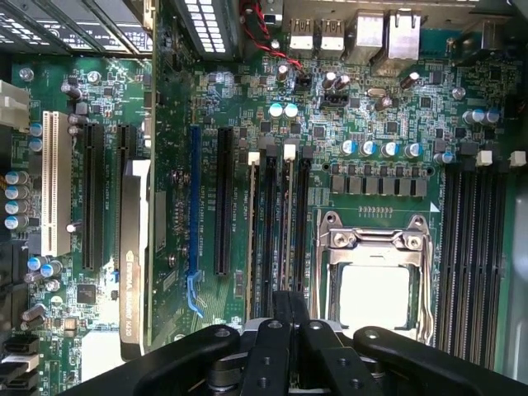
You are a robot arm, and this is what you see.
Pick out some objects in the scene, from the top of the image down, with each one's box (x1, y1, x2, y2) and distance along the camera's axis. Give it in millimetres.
1. silver cylindrical capacitor: [276, 64, 289, 82]; 190 mm
2. silver cylindrical capacitor: [400, 72, 420, 90]; 193 mm
3. silver cylindrical capacitor: [322, 72, 337, 90]; 192 mm
4. silver cylindrical capacitor: [334, 74, 351, 91]; 192 mm
5. silver cylindrical capacitor: [375, 96, 393, 111]; 195 mm
6. silver cylindrical capacitor: [462, 109, 484, 125]; 197 mm
7. white PCI slot: [41, 111, 73, 257]; 188 mm
8. black PCIe slot: [82, 123, 105, 270]; 194 mm
9. black PCIe slot: [114, 124, 138, 271]; 196 mm
10. black PCIe slot: [214, 127, 233, 276]; 202 mm
11. silver cylindrical capacitor: [359, 140, 376, 156]; 199 mm
12. silver cylindrical capacitor: [380, 142, 398, 158]; 197 mm
13. silver cylindrical capacitor: [404, 143, 422, 158]; 198 mm
14. black PCIe slot: [260, 145, 277, 317]; 196 mm
15. silver cylindrical capacitor: [5, 171, 29, 185]; 196 mm
16. silver cylindrical capacitor: [5, 200, 30, 214]; 198 mm
17. silver cylindrical capacitor: [4, 214, 29, 230]; 198 mm
18. silver cylindrical capacitor: [40, 260, 63, 278]; 198 mm
19. silver cylindrical capacitor: [21, 304, 46, 322]; 204 mm
20. silver cylindrical capacitor: [21, 316, 45, 332]; 204 mm

